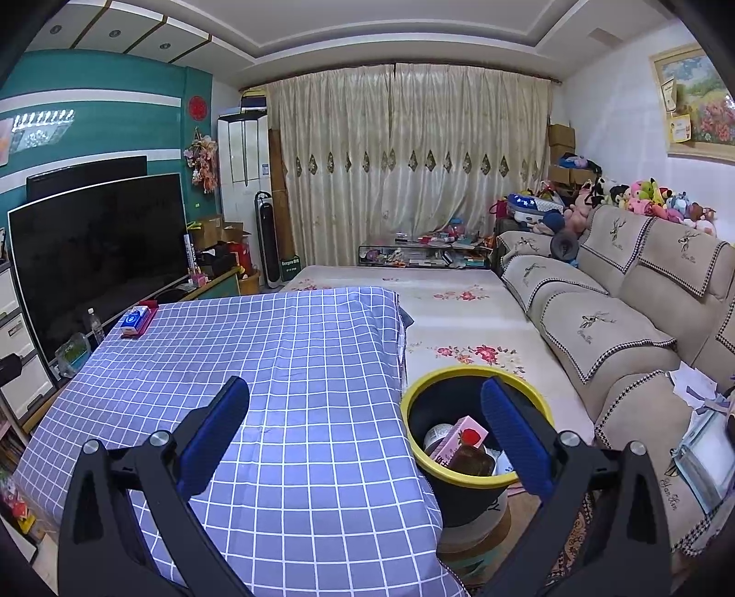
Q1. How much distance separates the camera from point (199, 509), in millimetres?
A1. 178

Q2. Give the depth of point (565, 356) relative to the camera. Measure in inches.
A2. 40.0

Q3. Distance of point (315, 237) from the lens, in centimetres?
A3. 300.3

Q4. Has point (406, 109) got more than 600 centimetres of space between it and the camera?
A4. No

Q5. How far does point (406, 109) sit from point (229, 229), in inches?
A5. 80.4

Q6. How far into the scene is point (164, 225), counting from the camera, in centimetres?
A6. 163.5

